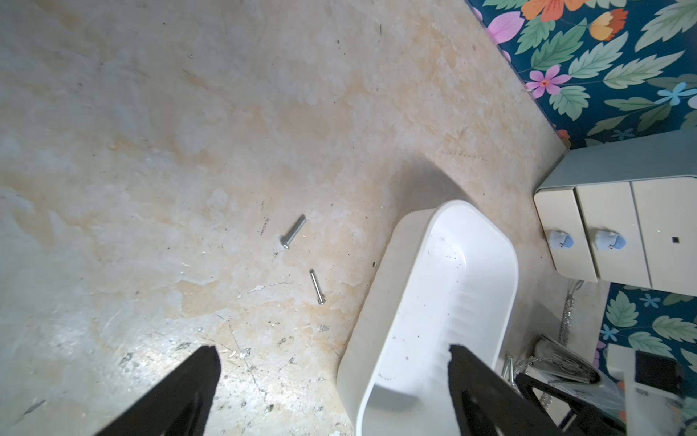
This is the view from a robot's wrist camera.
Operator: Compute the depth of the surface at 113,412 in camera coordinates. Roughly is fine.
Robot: Approximately 7 in.
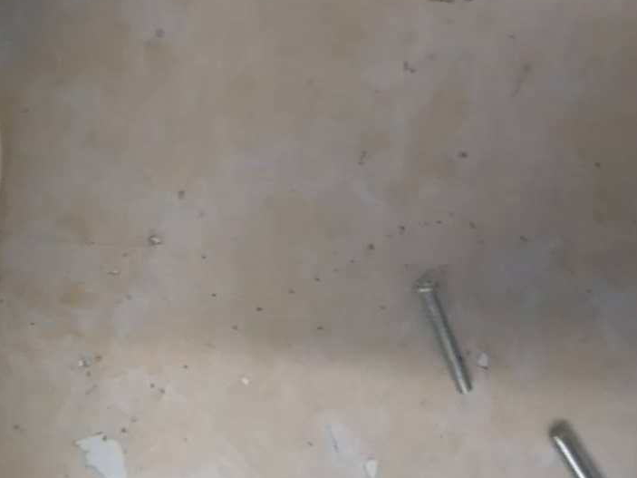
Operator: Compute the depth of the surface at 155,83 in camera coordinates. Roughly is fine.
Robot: Approximately 7 in.
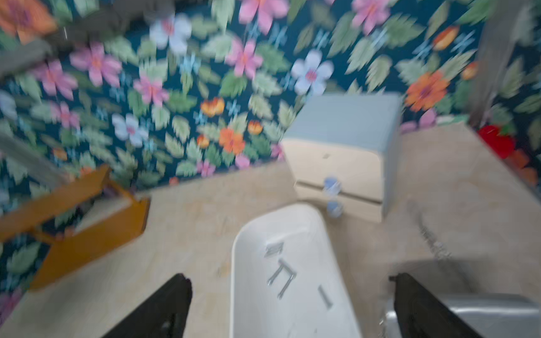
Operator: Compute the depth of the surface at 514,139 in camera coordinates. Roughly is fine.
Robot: Approximately 15 in.
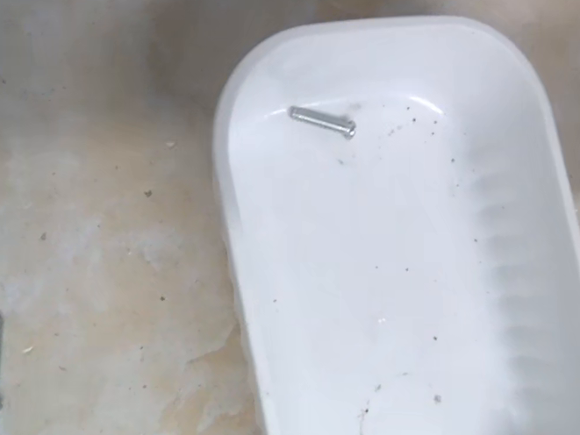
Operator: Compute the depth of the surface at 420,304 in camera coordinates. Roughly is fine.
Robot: Approximately 12 in.
